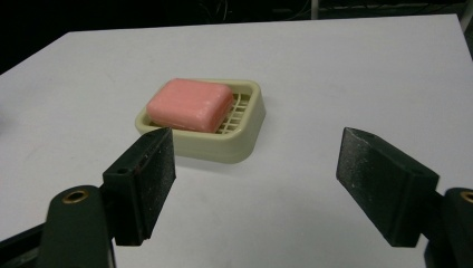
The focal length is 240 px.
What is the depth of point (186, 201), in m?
0.210
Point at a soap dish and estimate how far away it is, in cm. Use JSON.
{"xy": [225, 146], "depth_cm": 21.2}
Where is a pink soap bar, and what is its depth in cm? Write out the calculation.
Pixel: (190, 106)
Edges: (150, 100), (229, 110)
Span in the image = √((229 - 150)² + (110 - 100)²) = 80 px
Physical span ≈ 8.0 cm
Depth = focal length × physical span / span in the image = 240 × 8.0 / 80 = 24.0 cm
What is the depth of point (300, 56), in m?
0.322
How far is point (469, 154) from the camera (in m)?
0.186
